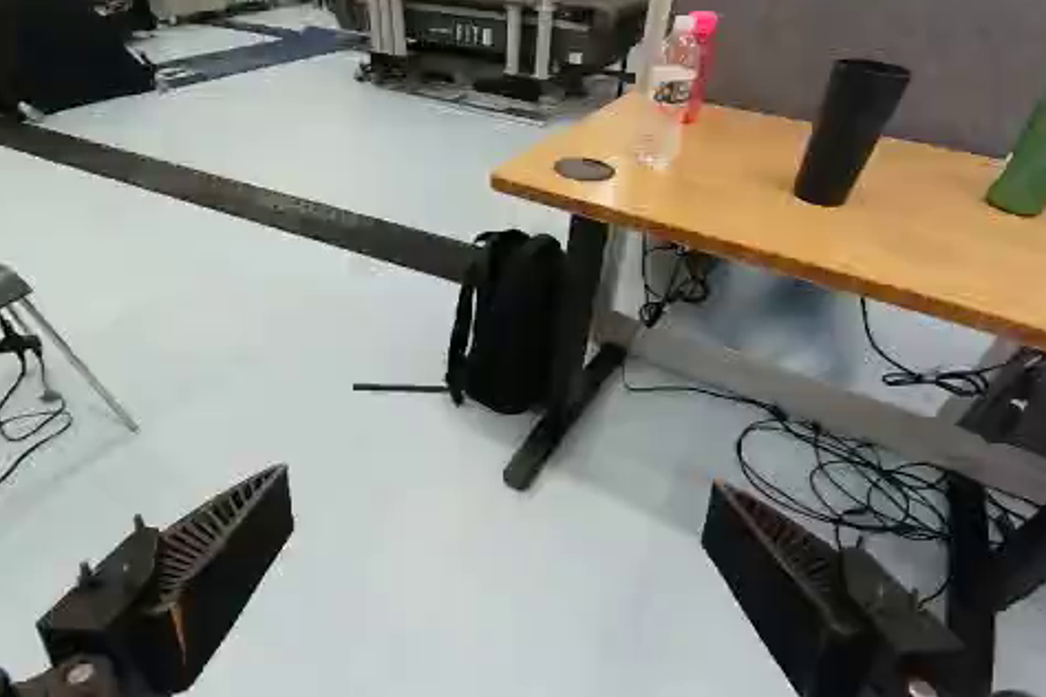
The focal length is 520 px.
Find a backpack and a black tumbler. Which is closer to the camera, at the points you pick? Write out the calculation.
Backpack: at (508, 303), depth ≈ 119.3 cm
Black tumbler: at (866, 87), depth ≈ 61.2 cm
Compare the depths: 61.2 < 119.3
Closer to the camera: black tumbler
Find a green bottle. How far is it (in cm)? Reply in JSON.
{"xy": [1042, 159], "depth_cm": 67.2}
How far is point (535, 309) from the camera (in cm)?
119.0
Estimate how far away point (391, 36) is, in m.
3.28
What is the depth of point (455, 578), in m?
1.01
